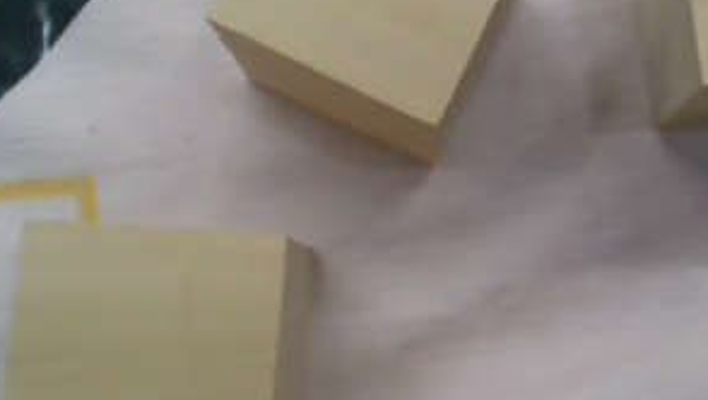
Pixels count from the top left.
### closest to cam between point <364, 196> and point <184, 353>?
Point <184, 353>

### What's the range from the camera to point <290, 206>?
Approximately 12.3 inches

### how far away is point <470, 181> from the camera in this shot
Approximately 12.2 inches

### Please tell me the depth of point <32, 324> as seen from the camera.
Approximately 10.1 inches

### Figure out whether point <427, 97> or point <347, 374> is nearer the camera.
Point <427, 97>

### If you measured straight from point <32, 324> to point <347, 374> with a ruler, what would you get?
Approximately 3.5 inches

### what's the real distance point <364, 196> to point <470, 181>
Approximately 1.2 inches

### Measure the straight-line distance from point <427, 97> to point <290, 206>.
Approximately 2.9 inches

